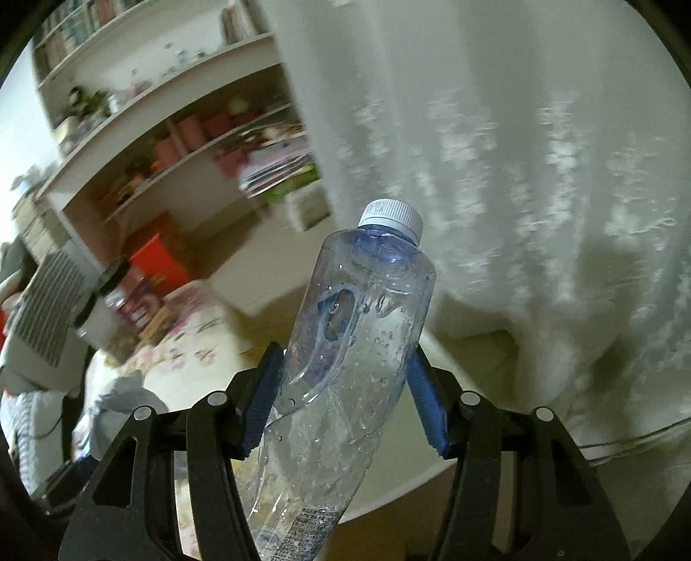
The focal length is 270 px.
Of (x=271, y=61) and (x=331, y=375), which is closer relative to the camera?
(x=331, y=375)

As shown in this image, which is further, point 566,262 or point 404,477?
point 566,262

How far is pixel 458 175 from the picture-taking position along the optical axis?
0.270 meters

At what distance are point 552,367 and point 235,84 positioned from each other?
1.369m

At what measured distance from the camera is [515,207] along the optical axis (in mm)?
277

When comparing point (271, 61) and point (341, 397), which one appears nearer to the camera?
point (341, 397)

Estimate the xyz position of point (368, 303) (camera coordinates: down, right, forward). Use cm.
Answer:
(0.9, 0.9, 10.5)

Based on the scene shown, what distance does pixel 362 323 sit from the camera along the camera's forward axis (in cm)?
10.4

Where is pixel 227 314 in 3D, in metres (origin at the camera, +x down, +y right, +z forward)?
(0.061, -0.218, 0.456)

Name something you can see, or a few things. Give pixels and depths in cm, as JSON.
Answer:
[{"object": "bin", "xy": [466, 357], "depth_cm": 50.7}, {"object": "white curtain", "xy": [518, 172], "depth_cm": 24.2}]

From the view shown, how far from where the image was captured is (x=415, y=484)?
0.609 ft

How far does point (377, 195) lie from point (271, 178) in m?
0.488

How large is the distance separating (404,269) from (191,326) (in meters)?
0.448

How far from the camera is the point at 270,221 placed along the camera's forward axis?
115.9cm

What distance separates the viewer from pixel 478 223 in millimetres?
300

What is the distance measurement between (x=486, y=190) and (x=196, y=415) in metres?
0.323

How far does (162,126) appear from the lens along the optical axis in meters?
0.755

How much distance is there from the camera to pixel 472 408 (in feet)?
0.222
